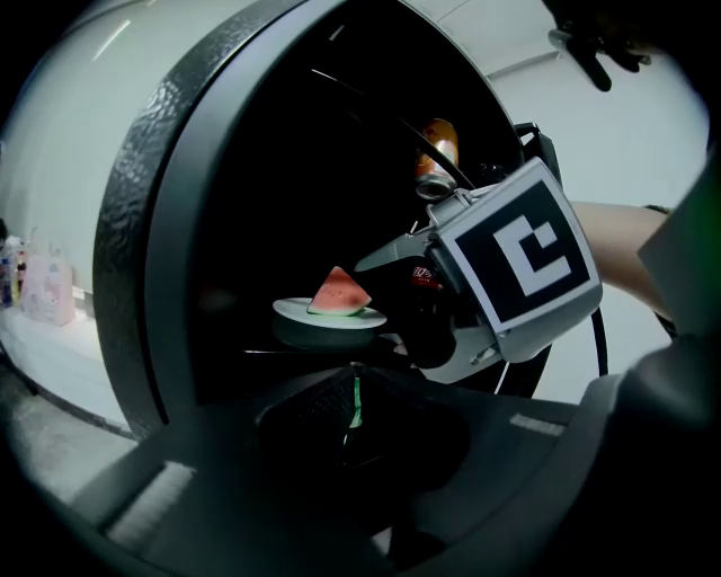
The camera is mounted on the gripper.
Input: How far are pixel (454, 374) and pixel (428, 179) from each other in mm? Answer in a sentence.
Output: distance from pixel (454, 374) to pixel (428, 179) is roughly 208 mm
Input: Ranking pixel (480, 291) and pixel (427, 283) by distance from the camera, which comes out farther? Answer in a sentence.
Output: Of pixel (480, 291) and pixel (427, 283), the one farther from the camera is pixel (427, 283).
Input: How far is pixel (475, 277) from me, looking through this camera in mm? Answer in a sentence.
Output: The camera's distance to pixel (475, 277) comes out to 80 mm.
